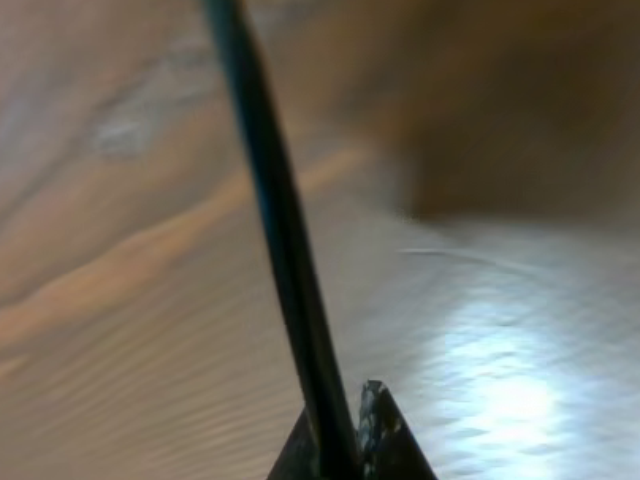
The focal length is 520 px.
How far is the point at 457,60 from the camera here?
0.375 feet

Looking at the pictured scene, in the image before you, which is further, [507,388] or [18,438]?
[18,438]

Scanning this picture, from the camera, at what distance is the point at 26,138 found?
174mm

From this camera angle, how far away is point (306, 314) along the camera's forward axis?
0.493 ft

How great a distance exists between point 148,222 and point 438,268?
3.61 inches

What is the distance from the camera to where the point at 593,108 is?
106mm

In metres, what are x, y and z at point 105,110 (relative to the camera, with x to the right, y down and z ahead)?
(-0.065, -0.039, 0.158)

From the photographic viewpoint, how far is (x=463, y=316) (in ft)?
0.431

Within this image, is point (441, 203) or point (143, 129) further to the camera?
point (143, 129)

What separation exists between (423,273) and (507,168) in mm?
34

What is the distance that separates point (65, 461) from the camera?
0.223 m

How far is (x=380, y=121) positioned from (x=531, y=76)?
3.5cm

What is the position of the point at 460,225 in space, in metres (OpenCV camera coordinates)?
(0.034, -0.003, 0.125)

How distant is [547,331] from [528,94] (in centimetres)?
5.7

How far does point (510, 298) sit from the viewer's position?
0.125 metres

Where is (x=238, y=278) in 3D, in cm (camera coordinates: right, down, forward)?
(-2.4, 1.2, 15.6)

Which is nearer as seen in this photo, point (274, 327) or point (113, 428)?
point (274, 327)

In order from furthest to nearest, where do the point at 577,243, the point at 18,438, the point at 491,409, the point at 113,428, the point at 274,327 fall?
the point at 18,438
the point at 113,428
the point at 274,327
the point at 491,409
the point at 577,243

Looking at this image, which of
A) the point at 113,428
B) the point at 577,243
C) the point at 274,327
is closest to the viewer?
the point at 577,243

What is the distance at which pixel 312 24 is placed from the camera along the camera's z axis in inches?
4.93

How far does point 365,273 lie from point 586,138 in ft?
0.205

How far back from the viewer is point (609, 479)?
0.421 feet

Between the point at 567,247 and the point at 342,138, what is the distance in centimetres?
6.0
